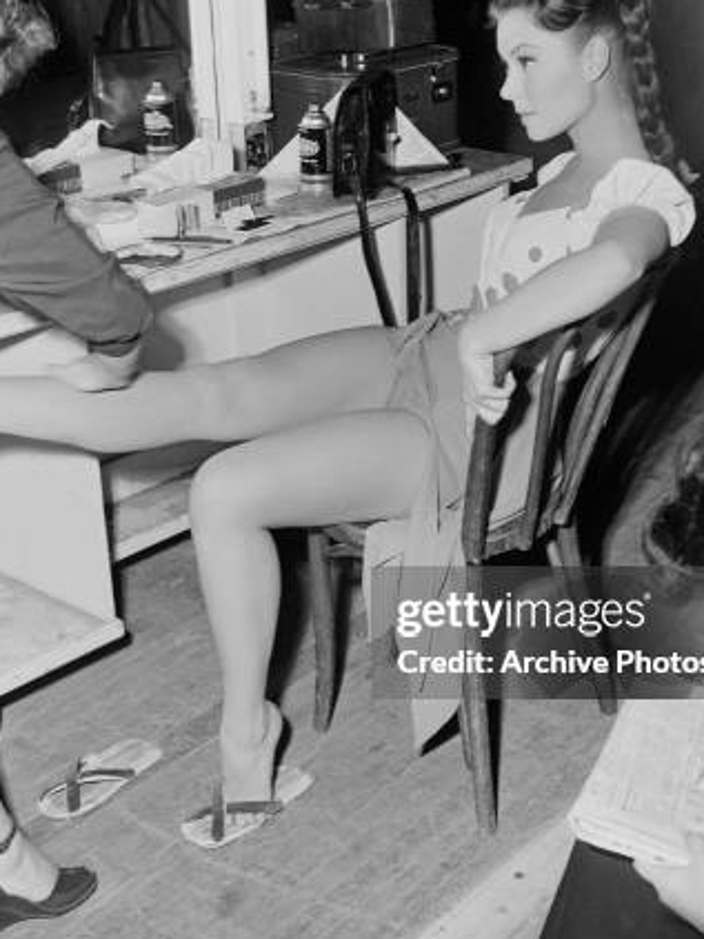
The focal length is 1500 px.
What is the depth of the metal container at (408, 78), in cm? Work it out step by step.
Endpoints: (270, 99), (458, 99)
Real size: about 38.2 cm
Size in pixels = 458 - 270 = 188 px
Depth = focal length * real size / size in pixels = 1500 * 38.2 / 188 = 304.8 cm
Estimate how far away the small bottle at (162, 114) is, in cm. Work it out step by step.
Endpoints: (156, 80), (161, 156)
Real size: about 15.1 cm
Size in pixels = sqrt((161 - 156)^2 + (156 - 80)^2) = 76 px
Depth = focal length * real size / size in pixels = 1500 * 15.1 / 76 = 298.0 cm
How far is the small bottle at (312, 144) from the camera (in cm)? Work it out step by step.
Endpoints: (312, 104), (316, 185)
Real size: about 15.3 cm
Size in pixels = sqrt((316 - 312)^2 + (185 - 104)^2) = 81 px
Depth = focal length * real size / size in pixels = 1500 * 15.3 / 81 = 283.3 cm
